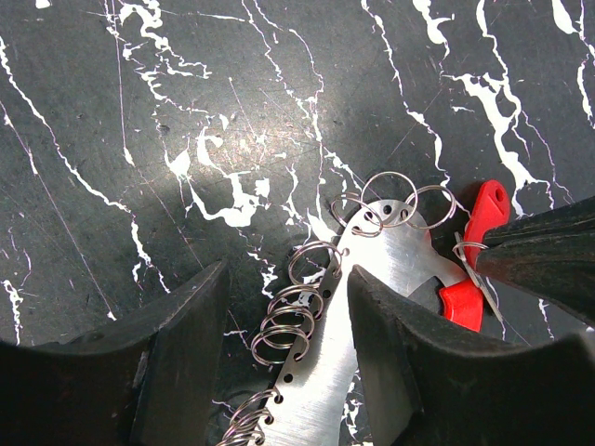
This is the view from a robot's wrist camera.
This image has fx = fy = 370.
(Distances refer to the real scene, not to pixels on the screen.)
the spot at pixel (433, 105) ↔ the spot at pixel (561, 165) distance = 78 millimeters
depth difference (the spot at pixel (325, 42) farther than the spot at pixel (588, 229)) = 42 millimeters
the spot at pixel (561, 165) distance from lens = 182 millimeters
the spot at pixel (412, 223) depth from viewpoint = 167 millimeters
the spot at pixel (433, 105) observed depth = 165 millimeters
the spot at pixel (506, 332) depth = 183 millimeters
the spot at pixel (325, 42) to the spot at pixel (588, 229) dist = 117 millimeters
